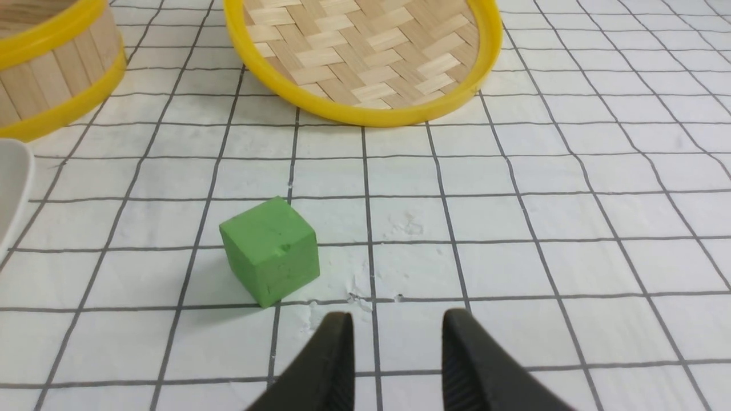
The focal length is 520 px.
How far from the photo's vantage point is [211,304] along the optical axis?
0.261 m

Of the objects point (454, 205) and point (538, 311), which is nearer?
point (538, 311)

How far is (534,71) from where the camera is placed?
445 mm

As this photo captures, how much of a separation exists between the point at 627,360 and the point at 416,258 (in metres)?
0.113

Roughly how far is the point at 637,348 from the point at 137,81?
39.7 centimetres

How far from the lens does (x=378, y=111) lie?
372 millimetres

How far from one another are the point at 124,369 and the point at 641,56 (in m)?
0.475

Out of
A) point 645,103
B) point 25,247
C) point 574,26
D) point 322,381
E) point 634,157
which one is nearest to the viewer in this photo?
point 322,381

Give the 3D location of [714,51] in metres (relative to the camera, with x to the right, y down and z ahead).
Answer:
(0.315, -0.153, 0.484)

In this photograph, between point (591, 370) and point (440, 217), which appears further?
point (440, 217)

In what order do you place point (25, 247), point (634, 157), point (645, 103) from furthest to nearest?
point (645, 103), point (634, 157), point (25, 247)

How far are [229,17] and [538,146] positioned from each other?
0.803 feet

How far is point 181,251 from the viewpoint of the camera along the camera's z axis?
0.938 feet

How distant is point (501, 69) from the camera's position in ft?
1.461

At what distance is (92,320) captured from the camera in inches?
9.92

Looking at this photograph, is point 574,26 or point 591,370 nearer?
point 591,370

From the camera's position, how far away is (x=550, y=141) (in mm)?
371

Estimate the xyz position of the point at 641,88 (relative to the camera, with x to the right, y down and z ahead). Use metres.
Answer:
(0.217, -0.104, 0.428)

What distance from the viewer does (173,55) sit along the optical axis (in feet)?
1.476

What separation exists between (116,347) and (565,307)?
21.8 cm

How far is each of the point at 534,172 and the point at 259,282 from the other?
0.199 metres

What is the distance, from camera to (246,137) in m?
0.365

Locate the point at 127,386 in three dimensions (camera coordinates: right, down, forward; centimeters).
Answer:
(-10.9, 7.5, 22.8)
